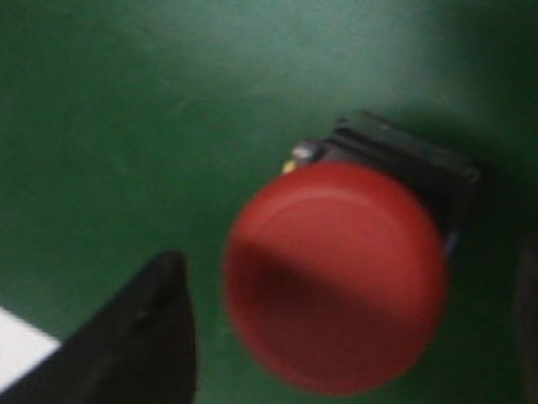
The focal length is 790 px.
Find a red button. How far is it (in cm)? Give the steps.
Pixel: (337, 260)
Opposite edges: (335, 164), (335, 393)
Size in pixels = 393 − 164 = 229 px
Physical size ≈ 3.5 cm
Depth = focal length × physical size ÷ size in pixels = 790 × 3.5 ÷ 229 = 12.1 cm
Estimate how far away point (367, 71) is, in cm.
20.4
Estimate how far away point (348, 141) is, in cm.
17.6
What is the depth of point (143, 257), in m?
0.22
